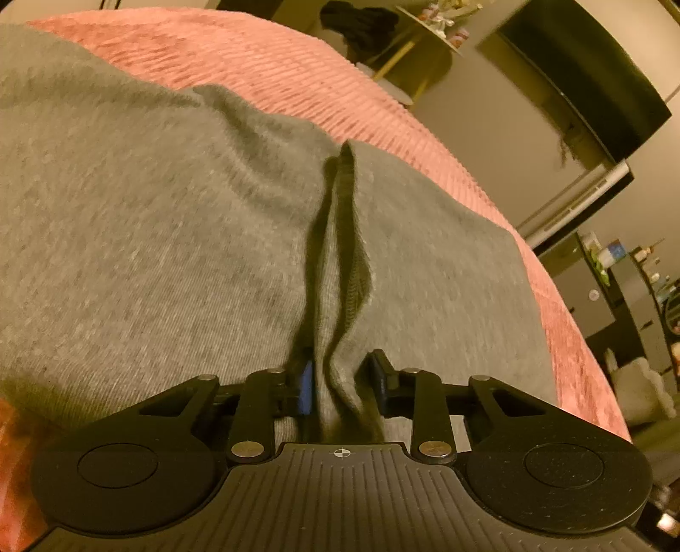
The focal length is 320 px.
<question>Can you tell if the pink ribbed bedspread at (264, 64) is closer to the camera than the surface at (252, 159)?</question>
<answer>no</answer>
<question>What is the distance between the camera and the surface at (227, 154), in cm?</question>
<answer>Along the camera's viewing axis, the surface at (227, 154) is 17.7 cm out.</answer>
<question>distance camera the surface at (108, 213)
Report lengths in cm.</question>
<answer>In this image, the depth of the surface at (108, 213) is roughly 11.9 cm.</answer>
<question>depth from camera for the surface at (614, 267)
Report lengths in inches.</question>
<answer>Relative to the camera, the surface at (614, 267) sits at a depth of 52.2 in.</answer>
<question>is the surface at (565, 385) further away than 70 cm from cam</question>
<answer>no</answer>
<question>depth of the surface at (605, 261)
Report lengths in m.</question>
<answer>Looking through the camera, the surface at (605, 261) is about 1.347 m away.</answer>
